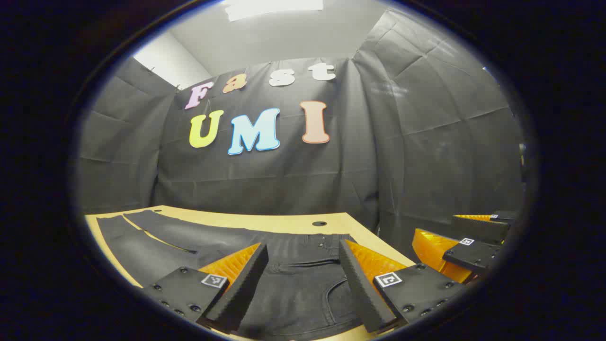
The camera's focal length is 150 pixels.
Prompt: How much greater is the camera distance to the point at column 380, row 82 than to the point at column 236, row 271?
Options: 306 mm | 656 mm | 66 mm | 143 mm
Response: 656 mm

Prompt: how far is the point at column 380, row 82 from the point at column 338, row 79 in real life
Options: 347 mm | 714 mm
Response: 347 mm

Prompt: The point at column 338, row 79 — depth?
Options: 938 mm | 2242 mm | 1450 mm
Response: 938 mm

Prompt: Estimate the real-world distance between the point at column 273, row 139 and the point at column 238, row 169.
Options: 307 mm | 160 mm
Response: 307 mm

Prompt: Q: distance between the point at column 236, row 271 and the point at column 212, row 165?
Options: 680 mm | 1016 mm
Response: 1016 mm

